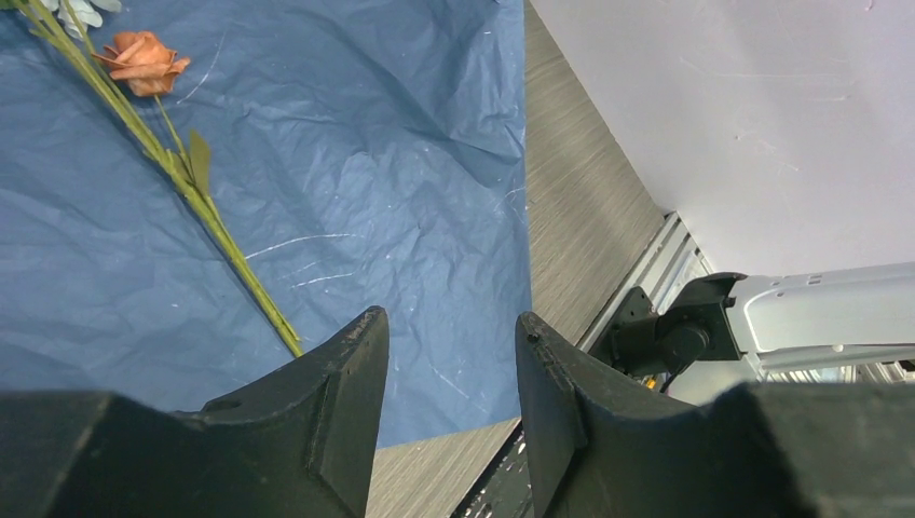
The arm's lateral step to align the jaws with the blue paper near <351, 99> is 9.2 centimetres to the left.
In the gripper's forward direction, the gap from the tips to the blue paper near <351, 99> measures 29.5 centimetres.
